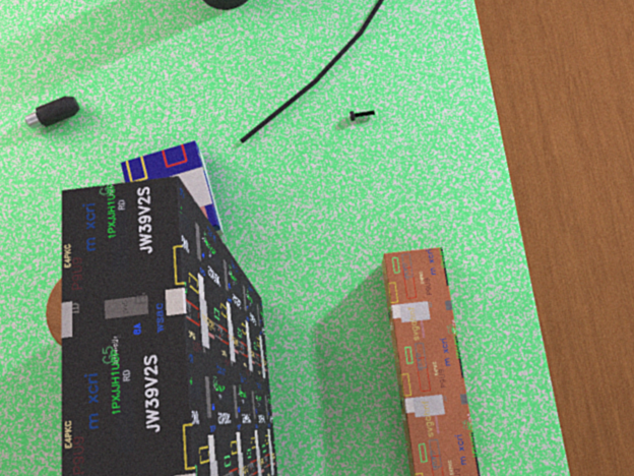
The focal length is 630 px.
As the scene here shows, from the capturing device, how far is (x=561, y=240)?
139.4cm

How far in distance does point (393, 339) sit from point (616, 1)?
1.405 meters

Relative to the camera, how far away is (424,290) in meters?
0.519

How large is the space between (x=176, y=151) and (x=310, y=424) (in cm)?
27.0

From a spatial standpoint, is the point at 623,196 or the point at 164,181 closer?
the point at 164,181

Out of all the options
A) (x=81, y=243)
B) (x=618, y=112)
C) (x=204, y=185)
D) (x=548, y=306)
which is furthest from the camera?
(x=618, y=112)

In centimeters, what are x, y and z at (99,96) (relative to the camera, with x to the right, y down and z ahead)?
(-21.7, -14.1, 62.6)

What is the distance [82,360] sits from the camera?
25.8cm

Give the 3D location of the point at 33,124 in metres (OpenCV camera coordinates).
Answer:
(-0.273, -0.109, 0.605)

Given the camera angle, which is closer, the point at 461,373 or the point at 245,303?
the point at 245,303

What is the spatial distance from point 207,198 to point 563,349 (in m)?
1.024

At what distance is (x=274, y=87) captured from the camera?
24.41 inches

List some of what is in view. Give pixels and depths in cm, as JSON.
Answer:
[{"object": "plug", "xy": [53, 112], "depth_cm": 60.2}]

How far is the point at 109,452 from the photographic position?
0.248 metres

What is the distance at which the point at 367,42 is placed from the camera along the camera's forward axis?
63.0 cm

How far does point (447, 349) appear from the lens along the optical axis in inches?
19.86

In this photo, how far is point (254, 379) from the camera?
0.448 meters

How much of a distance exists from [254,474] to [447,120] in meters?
0.372
